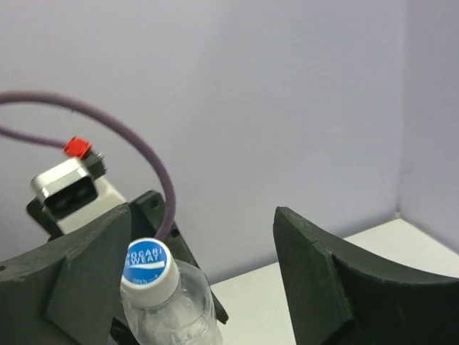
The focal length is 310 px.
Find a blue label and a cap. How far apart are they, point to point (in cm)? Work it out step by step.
Blue label: at (145, 259), depth ~ 16.7 cm
Cap: at (150, 278), depth ~ 16.2 cm
Gap in the image plane ~ 0.9 cm
Depth gap = 16.7 - 16.2 = 0.5 cm
Straight-line distance = sqrt(gap in the image plane**2 + depth gap**2) = sqrt(0.9**2 + 0.5**2) = 1.0 cm
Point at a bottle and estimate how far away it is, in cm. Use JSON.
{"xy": [166, 295], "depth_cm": 17.6}
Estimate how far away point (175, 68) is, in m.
0.604
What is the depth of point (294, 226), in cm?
11.6
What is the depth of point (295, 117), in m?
0.707
